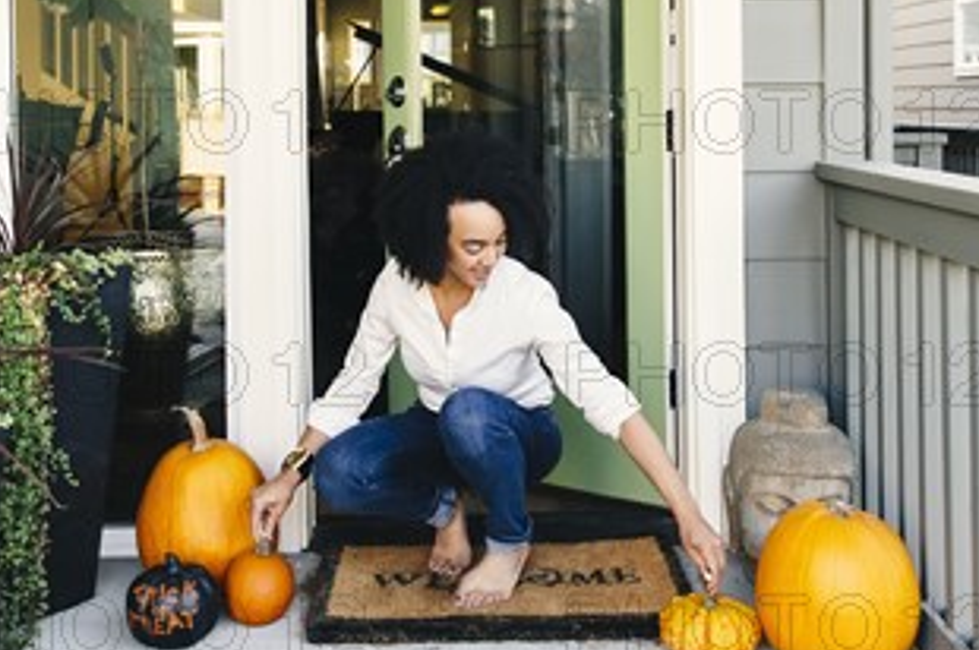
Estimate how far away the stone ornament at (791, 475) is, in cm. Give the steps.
Edge pixels: (761, 399), (760, 551)
Actual size ≈ 31.5 cm
Size in pixels = √((761 − 760)² + (551 − 399)²) = 152 px
Focal length ≈ 1360 px
Depth = focal length × actual size ÷ size in pixels = 1360 × 31.5 ÷ 152 = 281.8 cm
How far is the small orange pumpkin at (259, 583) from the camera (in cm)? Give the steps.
Edge pixels: (259, 547), (259, 628)
Actual size ≈ 15.4 cm
Size in pixels = 628 − 547 = 81 px
Depth = focal length × actual size ÷ size in pixels = 1360 × 15.4 ÷ 81 = 258.6 cm
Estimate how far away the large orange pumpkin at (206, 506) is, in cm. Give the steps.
Edge pixels: (197, 411), (197, 567)
Actual size ≈ 31.6 cm
Size in pixels = 567 − 411 = 156 px
Depth = focal length × actual size ÷ size in pixels = 1360 × 31.6 ÷ 156 = 275.5 cm
